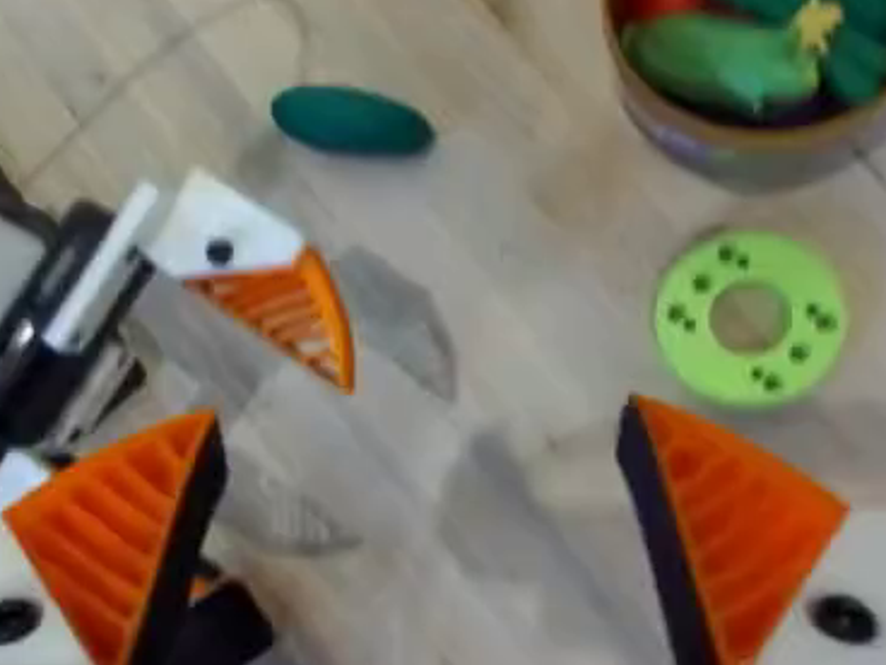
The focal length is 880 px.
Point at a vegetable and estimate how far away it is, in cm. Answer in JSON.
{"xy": [352, 121], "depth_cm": 47.2}
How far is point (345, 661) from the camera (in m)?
0.506
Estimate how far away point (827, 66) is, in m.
0.371
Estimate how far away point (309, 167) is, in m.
0.509
